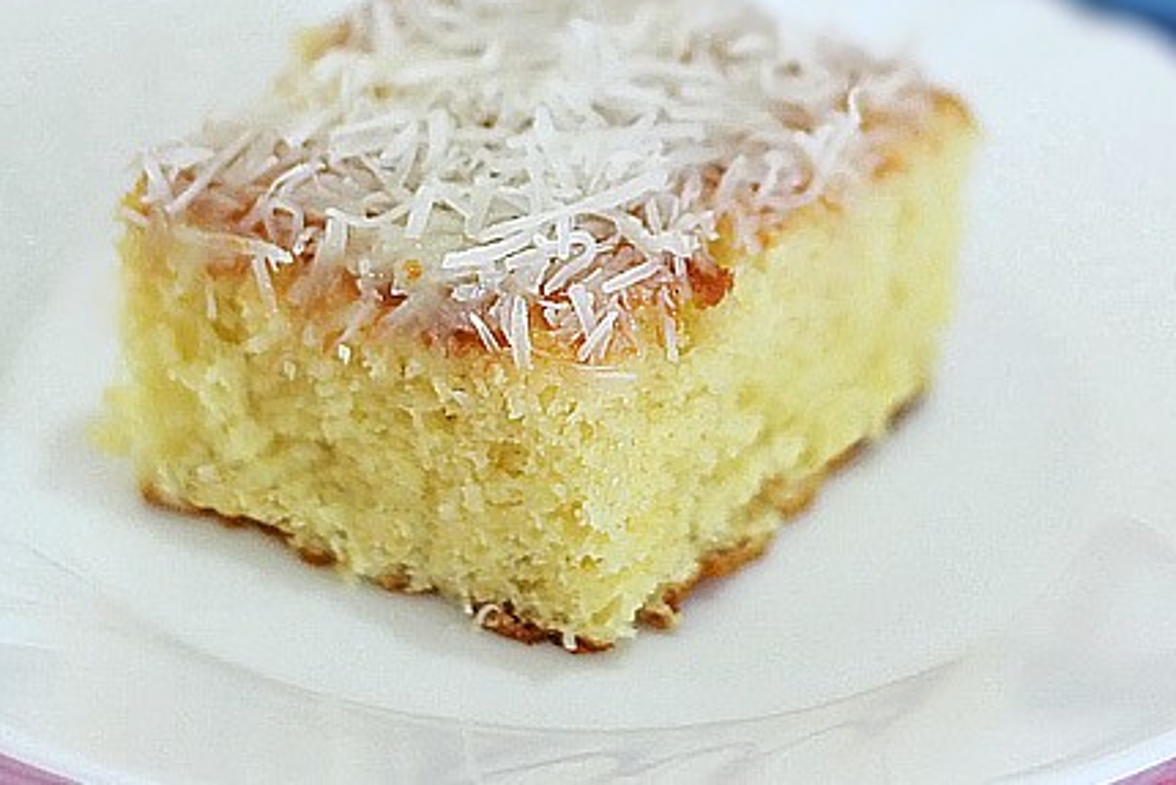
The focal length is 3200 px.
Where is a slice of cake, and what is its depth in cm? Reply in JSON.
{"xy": [540, 288], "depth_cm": 31.8}
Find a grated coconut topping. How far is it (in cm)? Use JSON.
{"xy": [531, 149], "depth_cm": 33.4}
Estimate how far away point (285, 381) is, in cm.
32.8
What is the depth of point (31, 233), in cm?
36.2
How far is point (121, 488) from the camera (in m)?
0.336
